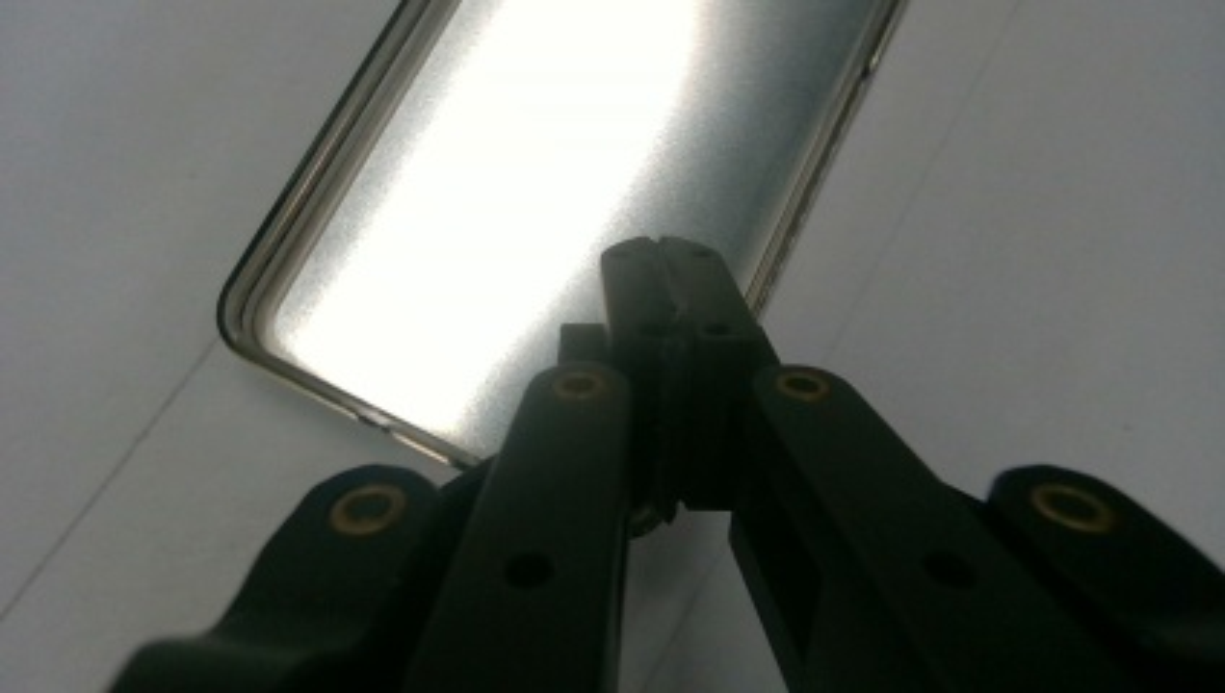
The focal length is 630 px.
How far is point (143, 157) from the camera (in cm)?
11.1
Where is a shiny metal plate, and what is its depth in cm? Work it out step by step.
Location: (550, 128)
Endpoints: (356, 78), (773, 279)
Apparent size = √((773 - 356)² + (279 - 78)²) = 463 px
True size ≈ 8.6 cm
Distance = focal length × true size / apparent size = 630 × 8.6 / 463 = 11.7 cm
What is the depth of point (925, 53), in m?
0.128
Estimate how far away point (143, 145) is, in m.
0.111
